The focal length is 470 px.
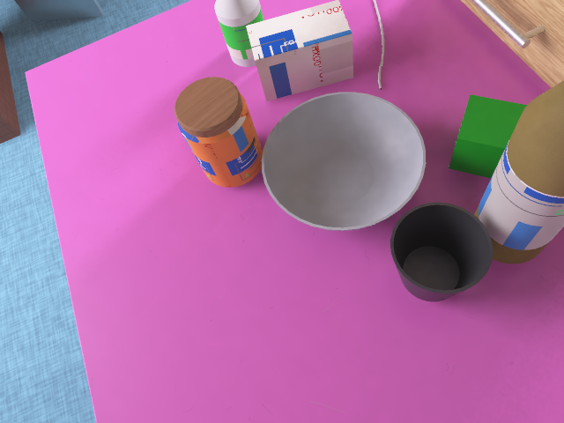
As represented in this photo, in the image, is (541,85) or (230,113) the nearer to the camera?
(230,113)

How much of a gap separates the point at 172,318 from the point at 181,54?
406 mm

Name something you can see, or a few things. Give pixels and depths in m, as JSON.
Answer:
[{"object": "jar", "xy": [219, 130], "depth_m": 0.489}, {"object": "block", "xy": [484, 135], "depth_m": 0.496}, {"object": "bowl", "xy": [344, 160], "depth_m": 0.577}, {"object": "cup", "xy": [440, 250], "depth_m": 0.507}]

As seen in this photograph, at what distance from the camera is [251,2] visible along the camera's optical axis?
0.601 meters

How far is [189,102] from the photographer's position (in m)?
0.502

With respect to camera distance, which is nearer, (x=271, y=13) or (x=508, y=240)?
(x=508, y=240)

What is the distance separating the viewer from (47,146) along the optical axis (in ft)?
2.198

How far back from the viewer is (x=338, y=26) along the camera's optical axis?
0.576 meters

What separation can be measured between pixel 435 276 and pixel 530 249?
9.4cm

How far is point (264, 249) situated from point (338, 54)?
266 mm

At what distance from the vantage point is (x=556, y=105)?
0.319 metres

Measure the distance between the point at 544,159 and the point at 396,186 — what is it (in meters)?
0.210

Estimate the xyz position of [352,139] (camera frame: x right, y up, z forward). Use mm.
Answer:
(88, 90, 585)

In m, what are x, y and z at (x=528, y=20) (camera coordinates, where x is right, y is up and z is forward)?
(0.290, 0.224, 0.549)

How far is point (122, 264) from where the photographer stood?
0.565m

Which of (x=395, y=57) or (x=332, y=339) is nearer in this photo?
(x=332, y=339)

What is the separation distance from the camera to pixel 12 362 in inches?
46.84

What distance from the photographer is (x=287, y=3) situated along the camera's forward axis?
0.724 m
